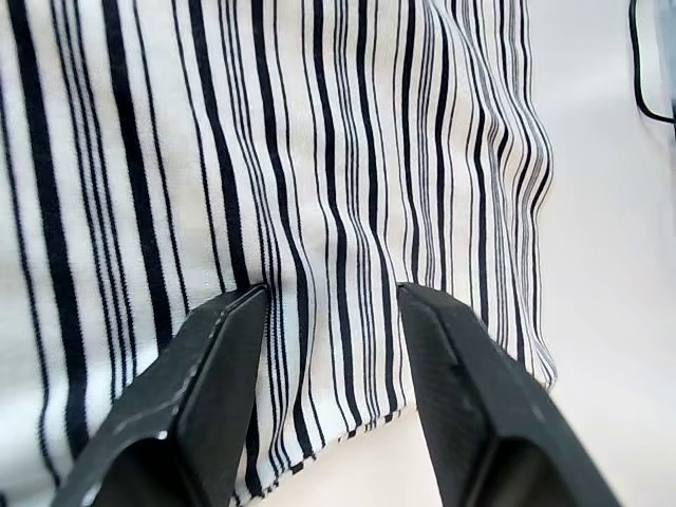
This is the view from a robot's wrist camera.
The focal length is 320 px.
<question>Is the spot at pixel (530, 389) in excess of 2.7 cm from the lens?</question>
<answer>Yes</answer>
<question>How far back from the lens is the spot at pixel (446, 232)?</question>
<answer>It's 14.4 cm away.</answer>
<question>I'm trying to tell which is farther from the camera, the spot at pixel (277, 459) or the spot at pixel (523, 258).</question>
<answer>The spot at pixel (523, 258).</answer>
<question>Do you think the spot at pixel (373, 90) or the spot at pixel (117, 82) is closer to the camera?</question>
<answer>The spot at pixel (117, 82) is in front.</answer>
